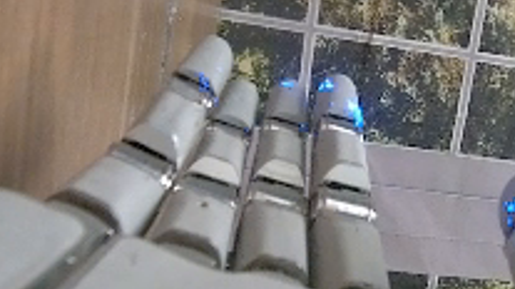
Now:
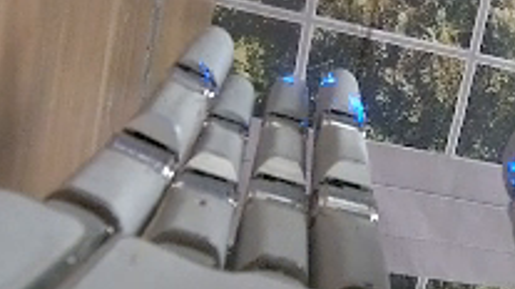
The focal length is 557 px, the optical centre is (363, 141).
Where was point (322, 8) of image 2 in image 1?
[323, 17]
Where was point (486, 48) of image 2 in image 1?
[484, 46]
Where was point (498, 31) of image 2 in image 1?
[496, 29]
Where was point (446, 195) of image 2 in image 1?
[452, 193]
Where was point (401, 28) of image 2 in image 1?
[401, 32]
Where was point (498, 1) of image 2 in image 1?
[495, 0]
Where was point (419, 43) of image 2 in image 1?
[419, 45]
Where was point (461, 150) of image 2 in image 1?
[465, 148]
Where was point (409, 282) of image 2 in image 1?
[419, 279]
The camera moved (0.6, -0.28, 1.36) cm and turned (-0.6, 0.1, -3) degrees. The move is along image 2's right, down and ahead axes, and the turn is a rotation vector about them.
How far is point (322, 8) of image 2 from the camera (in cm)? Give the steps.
In image 1: (323, 17)
Lens distortion: small, but non-square pixels can throw off triangulation
Estimated depth ≈ 61.9 cm
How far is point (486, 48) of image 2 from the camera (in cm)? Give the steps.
In image 1: (484, 46)
Lens distortion: small, but non-square pixels can throw off triangulation
Estimated depth ≈ 65.2 cm
